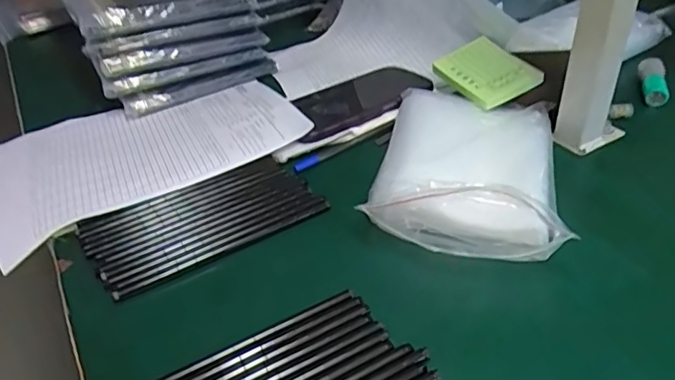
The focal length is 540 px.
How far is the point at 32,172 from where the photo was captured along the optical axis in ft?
2.208

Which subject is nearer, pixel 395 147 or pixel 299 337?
pixel 299 337

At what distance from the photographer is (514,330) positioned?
15.11 inches

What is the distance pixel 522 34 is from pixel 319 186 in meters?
0.297

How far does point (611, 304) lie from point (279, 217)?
0.842ft

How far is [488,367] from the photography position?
0.382m

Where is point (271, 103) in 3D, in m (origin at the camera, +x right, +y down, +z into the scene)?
(-0.069, -0.091, 0.569)

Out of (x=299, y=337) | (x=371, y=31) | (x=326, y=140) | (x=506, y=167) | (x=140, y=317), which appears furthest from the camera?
(x=371, y=31)

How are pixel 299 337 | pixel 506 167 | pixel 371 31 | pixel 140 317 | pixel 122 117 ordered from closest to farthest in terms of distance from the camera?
pixel 299 337 < pixel 140 317 < pixel 506 167 < pixel 122 117 < pixel 371 31

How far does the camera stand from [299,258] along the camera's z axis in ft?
1.411

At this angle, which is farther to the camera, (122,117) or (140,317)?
(122,117)

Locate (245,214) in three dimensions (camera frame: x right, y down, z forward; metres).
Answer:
(-0.077, 0.021, 0.454)

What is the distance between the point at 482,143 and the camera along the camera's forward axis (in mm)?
476

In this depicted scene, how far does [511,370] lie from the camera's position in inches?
14.94

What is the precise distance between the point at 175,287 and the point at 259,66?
352mm

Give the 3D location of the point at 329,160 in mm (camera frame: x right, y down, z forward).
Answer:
(-8, -27, 510)

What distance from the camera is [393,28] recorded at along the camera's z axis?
2.245 ft

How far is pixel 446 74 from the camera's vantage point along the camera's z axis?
0.568m

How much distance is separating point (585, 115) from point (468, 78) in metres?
0.123

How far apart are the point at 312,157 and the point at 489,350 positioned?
232 mm

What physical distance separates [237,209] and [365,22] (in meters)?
0.363

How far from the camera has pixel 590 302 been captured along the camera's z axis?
0.384m

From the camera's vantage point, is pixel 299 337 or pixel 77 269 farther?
pixel 77 269
